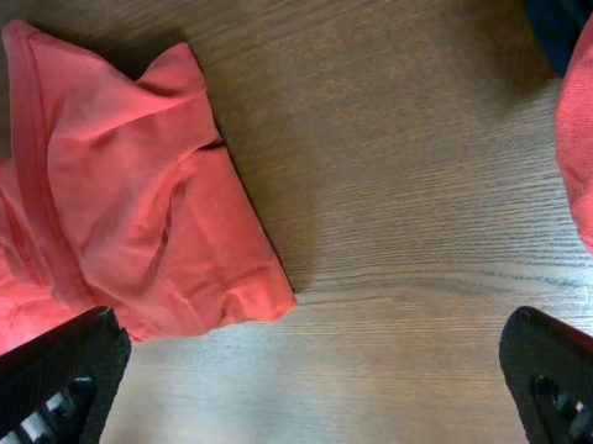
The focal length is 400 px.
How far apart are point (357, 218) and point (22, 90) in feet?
0.756

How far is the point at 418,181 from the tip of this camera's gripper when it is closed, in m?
0.150

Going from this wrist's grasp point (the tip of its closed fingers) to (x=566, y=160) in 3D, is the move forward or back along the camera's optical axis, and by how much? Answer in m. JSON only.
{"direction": "forward", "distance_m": 0.025}

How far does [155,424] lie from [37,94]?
1.238ft

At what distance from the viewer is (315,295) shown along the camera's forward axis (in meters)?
0.284

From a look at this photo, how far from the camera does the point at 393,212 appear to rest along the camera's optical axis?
23.2cm

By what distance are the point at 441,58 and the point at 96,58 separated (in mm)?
194

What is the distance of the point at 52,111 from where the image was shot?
0.264 m

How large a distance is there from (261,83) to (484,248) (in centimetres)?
15.6

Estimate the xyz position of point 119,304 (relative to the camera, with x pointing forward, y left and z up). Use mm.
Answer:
(310, 134, -63)

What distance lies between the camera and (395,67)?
194mm

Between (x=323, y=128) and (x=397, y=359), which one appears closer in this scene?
(x=323, y=128)

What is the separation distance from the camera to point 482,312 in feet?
0.797

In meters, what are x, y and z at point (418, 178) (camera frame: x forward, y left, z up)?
(0.217, -0.067, 0.024)

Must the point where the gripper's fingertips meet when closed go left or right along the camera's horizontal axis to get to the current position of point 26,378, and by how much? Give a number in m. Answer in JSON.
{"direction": "left", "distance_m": 0.049}

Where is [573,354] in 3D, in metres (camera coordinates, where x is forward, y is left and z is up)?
(0.071, -0.051, -0.024)

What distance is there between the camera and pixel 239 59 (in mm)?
221

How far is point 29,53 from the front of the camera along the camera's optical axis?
0.828 ft

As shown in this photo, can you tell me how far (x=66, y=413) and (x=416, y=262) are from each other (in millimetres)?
200

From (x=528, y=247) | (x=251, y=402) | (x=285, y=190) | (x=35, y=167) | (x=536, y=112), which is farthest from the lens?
(x=251, y=402)

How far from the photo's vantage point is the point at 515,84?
0.179 meters

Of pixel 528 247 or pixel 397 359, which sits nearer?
pixel 528 247

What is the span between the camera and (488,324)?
9.66 inches

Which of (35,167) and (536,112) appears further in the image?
(35,167)

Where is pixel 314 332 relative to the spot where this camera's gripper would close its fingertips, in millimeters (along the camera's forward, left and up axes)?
(208, -10, -49)

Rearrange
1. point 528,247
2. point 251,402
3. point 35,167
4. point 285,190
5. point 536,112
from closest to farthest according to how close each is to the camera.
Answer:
point 536,112
point 528,247
point 285,190
point 35,167
point 251,402

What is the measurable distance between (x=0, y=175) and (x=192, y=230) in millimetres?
164
